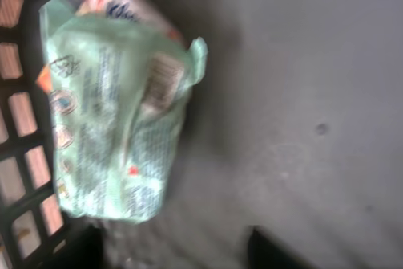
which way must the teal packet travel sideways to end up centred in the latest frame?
right
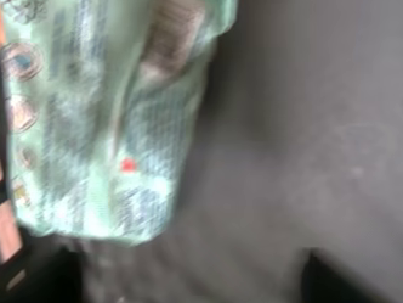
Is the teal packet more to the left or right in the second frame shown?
left
